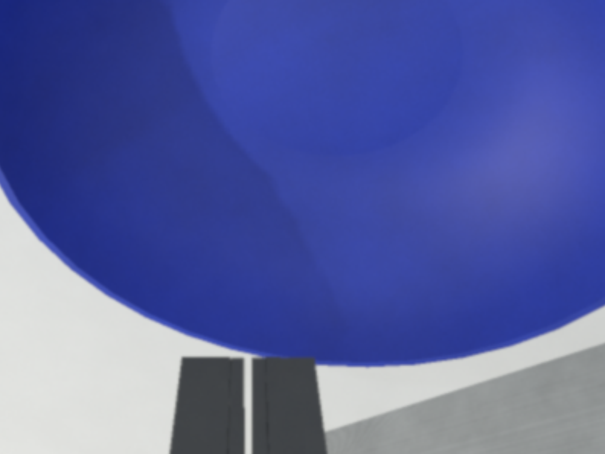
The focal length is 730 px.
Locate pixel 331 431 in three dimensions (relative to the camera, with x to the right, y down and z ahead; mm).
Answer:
(32, 243, 883)

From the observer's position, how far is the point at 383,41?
0.666ft

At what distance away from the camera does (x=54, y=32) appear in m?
0.180

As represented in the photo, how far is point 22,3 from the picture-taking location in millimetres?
162

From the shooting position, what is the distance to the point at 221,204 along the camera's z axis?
0.244 metres

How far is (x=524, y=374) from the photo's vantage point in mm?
740

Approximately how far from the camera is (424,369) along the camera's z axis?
1.110 ft

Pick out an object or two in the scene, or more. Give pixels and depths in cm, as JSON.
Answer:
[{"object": "bowl", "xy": [360, 87], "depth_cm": 21.5}]

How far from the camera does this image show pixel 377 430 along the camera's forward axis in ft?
2.737

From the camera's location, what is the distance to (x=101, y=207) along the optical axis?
0.223 meters

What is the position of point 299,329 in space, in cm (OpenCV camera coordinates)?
(-0.1, 3.5, 24.9)
